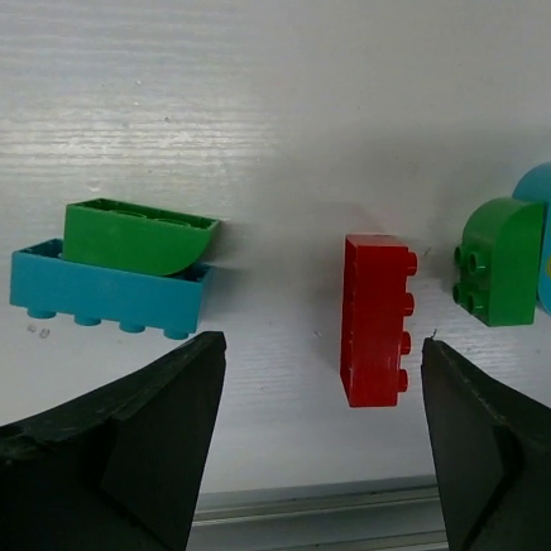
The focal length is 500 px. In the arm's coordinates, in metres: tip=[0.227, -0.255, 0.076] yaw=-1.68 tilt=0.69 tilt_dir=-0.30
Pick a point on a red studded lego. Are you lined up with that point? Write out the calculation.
Red studded lego: at (378, 301)
Where the gripper would land, going straight down: (303, 299)
Gap right in the image ≈ 0.025 m
Gap up in the image ≈ 0.007 m
Image right, in the arm's axes = (cos(yaw), sin(yaw)) = (cos(-1.68), sin(-1.68)) = (-0.109, -0.994)
Image up, in the arm's axes = (-sin(yaw), cos(yaw)) = (0.994, -0.109)
Move = gap right × image right + gap up × image up = 0.025 × (-0.109, -0.994) + 0.007 × (0.994, -0.109) = (0.004, -0.026) m
Goal = tip + move = (0.227, -0.255) + (0.004, -0.026) = (0.231, -0.281) m
Distance to move = √(0.004² + (-0.026)²) = 0.026 m
Lined up (within 0.02 m)? 0.026 ≥ 0.02, so no
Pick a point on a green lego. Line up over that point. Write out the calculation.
Green lego: at (501, 244)
Where the gripper would land, going straight down: (303, 299)
Gap right in the image ≈ 0.070 m
Gap up in the image ≈ 0.027 m
Image right, in the arm's axes = (cos(yaw), sin(yaw)) = (cos(-1.68), sin(-1.68)) = (-0.109, -0.994)
Image up, in the arm's axes = (-sin(yaw), cos(yaw)) = (0.994, -0.109)
Move = gap right × image right + gap up × image up = 0.070 × (-0.109, -0.994) + 0.027 × (0.994, -0.109) = (0.019, -0.073) m
Goal = tip + move = (0.227, -0.255) + (0.019, -0.073) = (0.246, -0.328) m
Distance to move = √(0.019² + (-0.073)²) = 0.075 m
Already lined up (within 0.02 m)? 0.075 ≥ 0.02, so no
